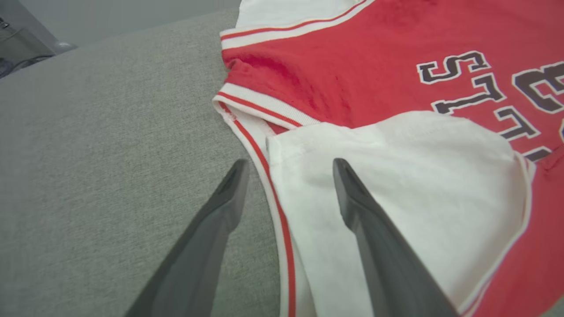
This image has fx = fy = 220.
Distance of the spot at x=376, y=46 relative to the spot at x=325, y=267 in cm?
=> Best guess: 17.5 centimeters.
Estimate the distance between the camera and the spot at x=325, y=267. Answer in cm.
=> 11.0 centimeters.
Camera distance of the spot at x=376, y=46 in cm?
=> It's about 18.0 centimeters away.
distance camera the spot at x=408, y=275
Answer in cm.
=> Depth: 5.5 centimeters.
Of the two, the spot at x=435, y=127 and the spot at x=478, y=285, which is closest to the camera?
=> Closer: the spot at x=478, y=285
